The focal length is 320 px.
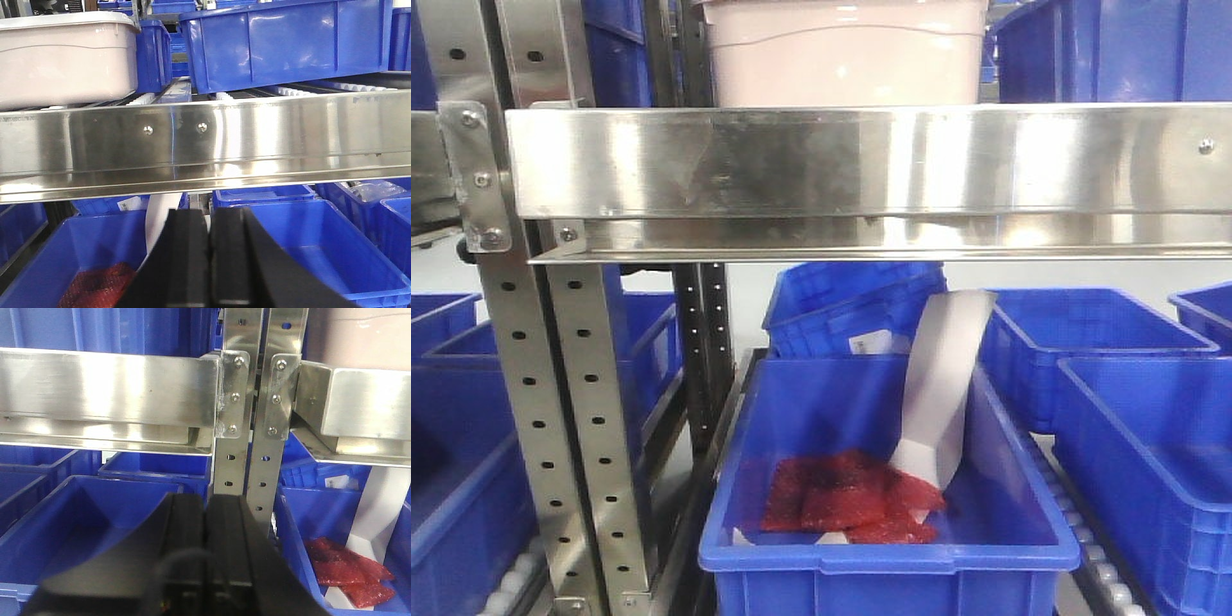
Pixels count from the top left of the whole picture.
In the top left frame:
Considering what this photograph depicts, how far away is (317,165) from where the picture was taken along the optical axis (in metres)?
0.352

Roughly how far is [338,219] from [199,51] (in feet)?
1.960

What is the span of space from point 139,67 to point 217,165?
46.3 cm

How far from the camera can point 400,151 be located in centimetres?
34.8

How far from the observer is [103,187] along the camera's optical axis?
0.350 meters

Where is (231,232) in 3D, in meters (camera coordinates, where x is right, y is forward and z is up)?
(0.008, 0.099, -0.028)

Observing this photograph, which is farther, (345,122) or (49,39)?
(49,39)

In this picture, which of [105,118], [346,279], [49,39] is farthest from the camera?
[346,279]

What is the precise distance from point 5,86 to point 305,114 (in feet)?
1.582

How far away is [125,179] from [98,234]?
27.51 inches

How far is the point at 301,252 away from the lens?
97.8 cm

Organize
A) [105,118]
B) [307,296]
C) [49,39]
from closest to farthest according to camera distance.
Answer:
[307,296], [105,118], [49,39]

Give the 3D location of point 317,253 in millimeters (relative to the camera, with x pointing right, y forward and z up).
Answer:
(331, 954, -329)

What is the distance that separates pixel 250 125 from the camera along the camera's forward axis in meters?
0.332

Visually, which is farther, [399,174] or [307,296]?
[399,174]

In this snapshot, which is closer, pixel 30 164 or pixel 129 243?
pixel 30 164

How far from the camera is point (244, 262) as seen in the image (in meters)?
0.087

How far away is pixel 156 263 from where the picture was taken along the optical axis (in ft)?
0.276

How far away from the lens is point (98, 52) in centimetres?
52.0

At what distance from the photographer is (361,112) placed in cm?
33.0

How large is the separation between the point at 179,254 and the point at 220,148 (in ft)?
0.842

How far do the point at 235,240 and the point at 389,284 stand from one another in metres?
0.717

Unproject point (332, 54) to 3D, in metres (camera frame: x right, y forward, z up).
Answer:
(0.263, 0.666, 0.187)
